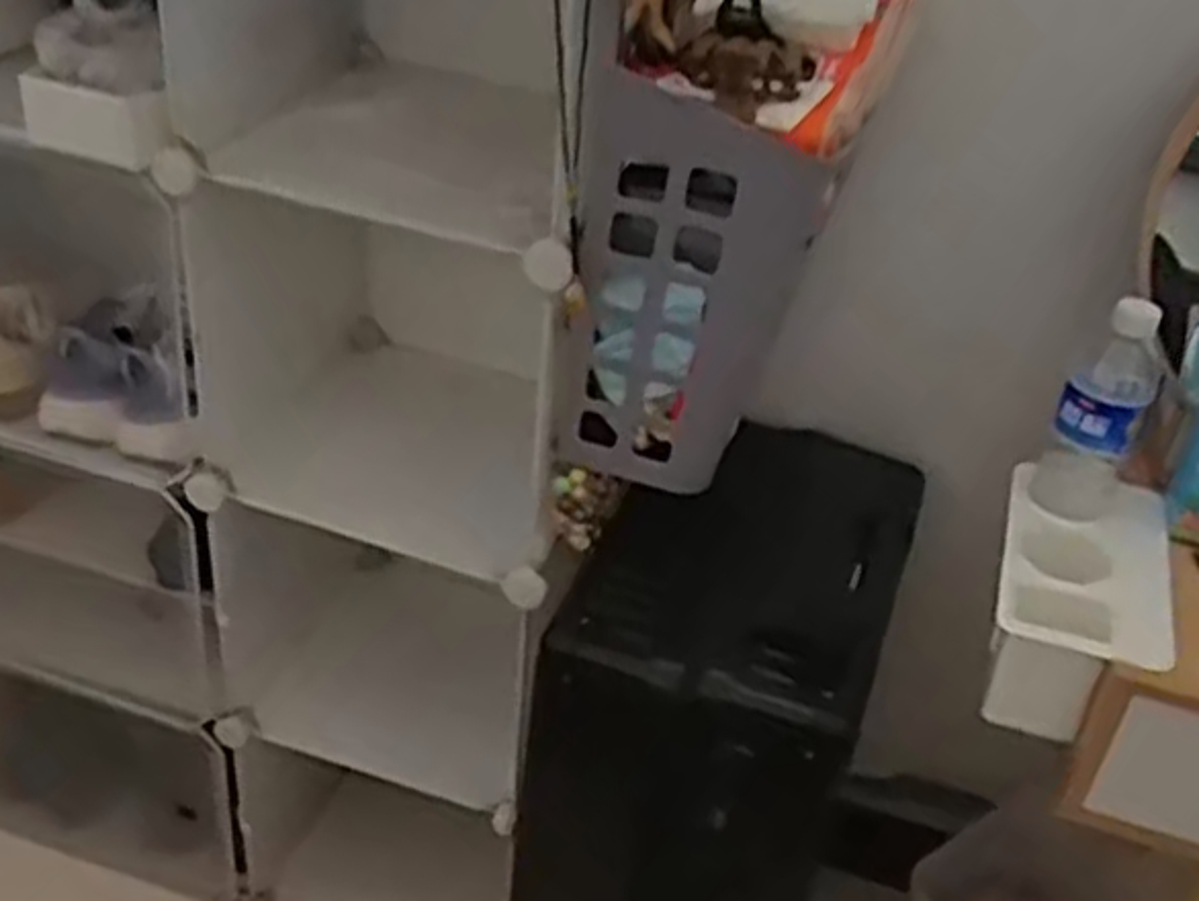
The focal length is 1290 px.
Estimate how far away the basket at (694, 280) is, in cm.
98.1
